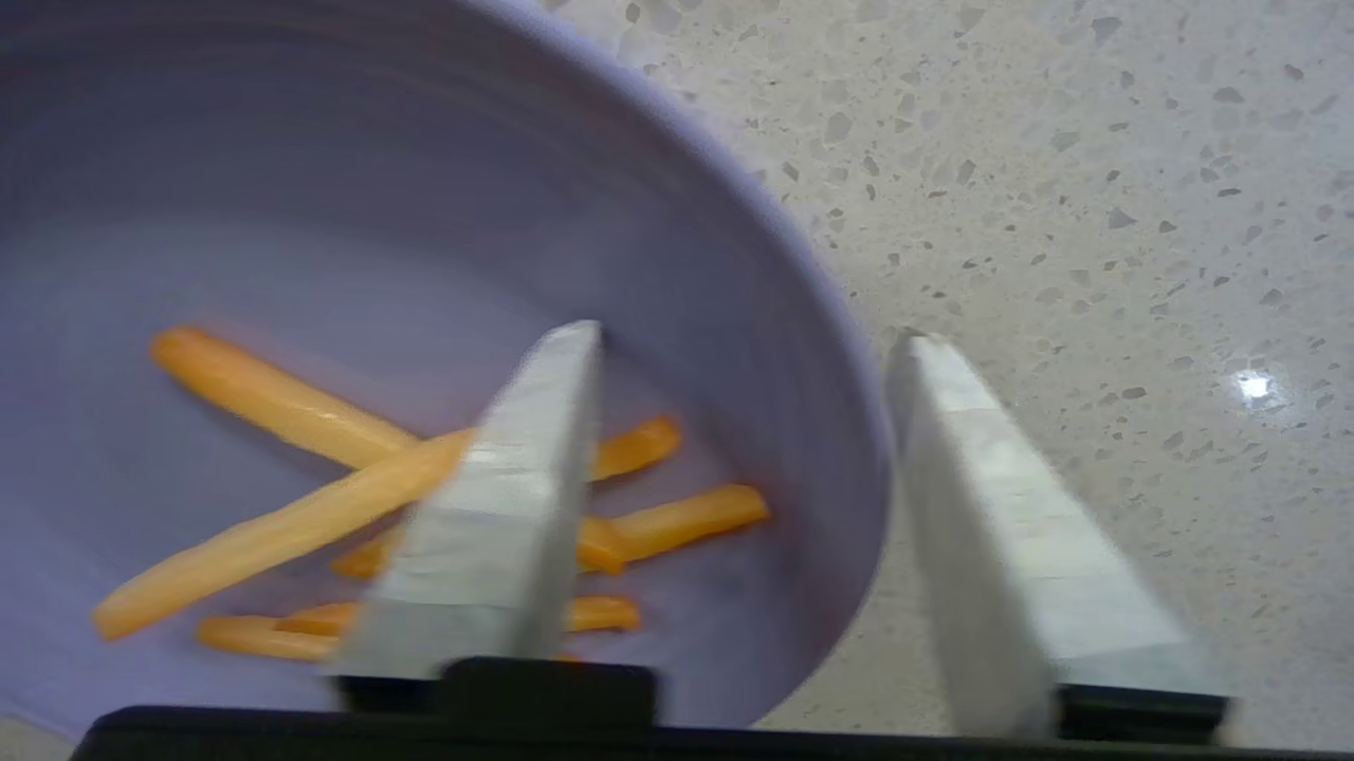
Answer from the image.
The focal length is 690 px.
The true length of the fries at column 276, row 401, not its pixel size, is 5 centimetres.
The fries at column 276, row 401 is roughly 1 centimetre across.
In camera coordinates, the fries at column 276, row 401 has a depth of 13 centimetres.
